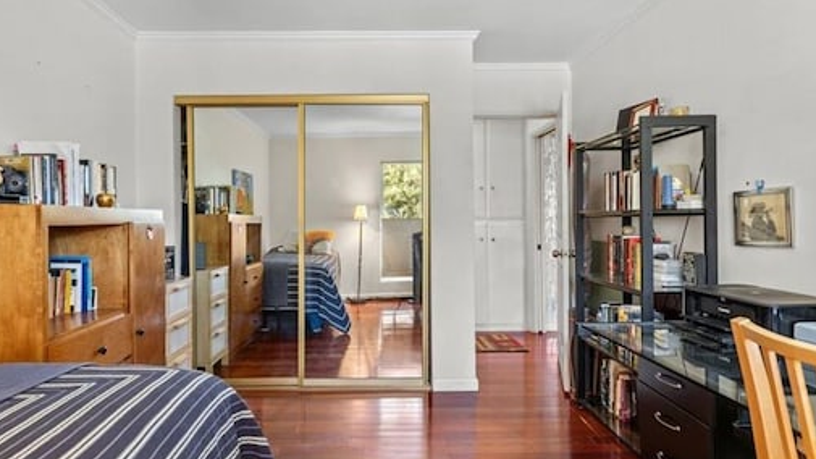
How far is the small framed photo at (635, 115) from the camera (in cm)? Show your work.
Edge pixels: (616, 122), (660, 107)
Actual size ≈ 27.7 cm
Apparent size = √((660 − 616)² + (122 − 107)²) = 46 px
Focal length ≈ 520 px
Depth = focal length × actual size / apparent size = 520 × 27.7 / 46 = 313.1 cm
